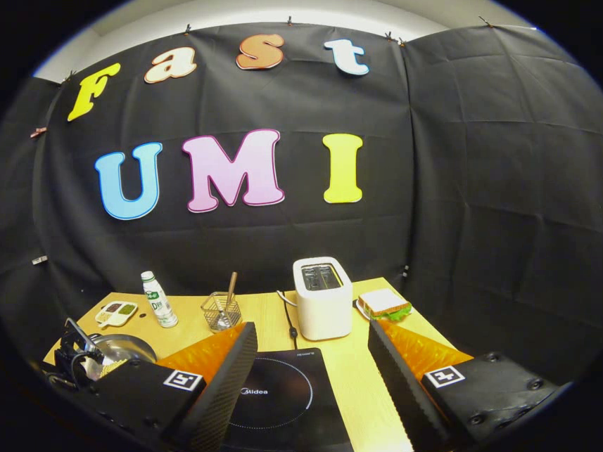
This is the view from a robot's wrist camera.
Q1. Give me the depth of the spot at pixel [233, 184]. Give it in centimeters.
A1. 79.6 centimeters

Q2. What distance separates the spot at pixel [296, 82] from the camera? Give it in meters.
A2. 0.760 meters

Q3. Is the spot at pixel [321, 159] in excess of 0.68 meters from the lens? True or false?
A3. True

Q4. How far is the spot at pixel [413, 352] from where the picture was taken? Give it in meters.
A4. 0.086 meters

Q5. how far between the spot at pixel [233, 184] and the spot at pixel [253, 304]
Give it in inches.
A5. 19.2 inches

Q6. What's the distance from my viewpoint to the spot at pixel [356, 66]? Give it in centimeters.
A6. 79.3 centimeters

